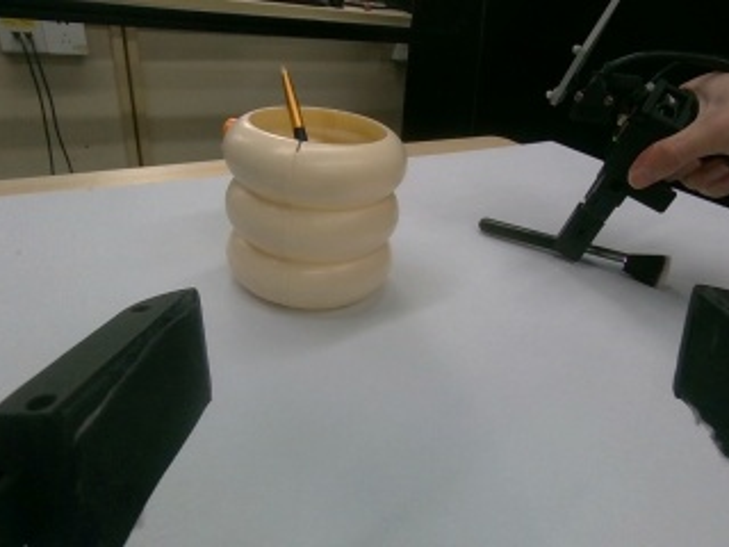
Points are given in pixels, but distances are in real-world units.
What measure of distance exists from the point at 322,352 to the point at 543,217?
0.954 feet

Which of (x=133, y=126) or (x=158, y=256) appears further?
(x=133, y=126)

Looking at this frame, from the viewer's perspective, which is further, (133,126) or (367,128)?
(133,126)

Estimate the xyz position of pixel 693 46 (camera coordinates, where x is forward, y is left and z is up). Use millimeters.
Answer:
(923, -644, 443)

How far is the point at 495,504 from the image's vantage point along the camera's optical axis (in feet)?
0.640

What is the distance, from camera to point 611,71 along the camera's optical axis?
322mm

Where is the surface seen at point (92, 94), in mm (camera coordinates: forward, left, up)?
(1313, 703, 463)

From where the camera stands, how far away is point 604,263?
0.390 m

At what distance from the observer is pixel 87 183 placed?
46.1 cm

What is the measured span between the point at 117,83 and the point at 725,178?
4.693ft

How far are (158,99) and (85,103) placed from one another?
18.6cm

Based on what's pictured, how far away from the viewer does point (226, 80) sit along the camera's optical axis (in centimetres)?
151.7

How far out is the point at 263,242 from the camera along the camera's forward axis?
272 millimetres

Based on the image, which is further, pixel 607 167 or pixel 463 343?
pixel 607 167

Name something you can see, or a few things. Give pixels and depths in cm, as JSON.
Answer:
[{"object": "black brush", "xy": [645, 270], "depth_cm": 36.2}]

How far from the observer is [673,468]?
0.717 feet

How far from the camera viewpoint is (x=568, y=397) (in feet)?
0.831

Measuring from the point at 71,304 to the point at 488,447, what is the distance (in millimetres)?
234
